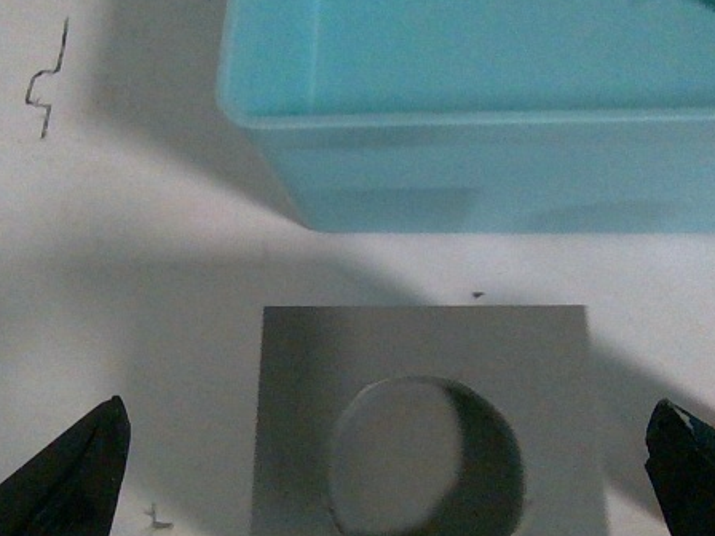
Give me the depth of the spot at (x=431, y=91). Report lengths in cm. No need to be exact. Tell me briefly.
Roughly 29 cm from the viewpoint.
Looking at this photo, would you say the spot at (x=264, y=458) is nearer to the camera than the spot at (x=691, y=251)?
yep
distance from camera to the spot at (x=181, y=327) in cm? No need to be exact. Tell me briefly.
Maybe 27 cm.
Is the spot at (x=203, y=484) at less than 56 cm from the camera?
yep
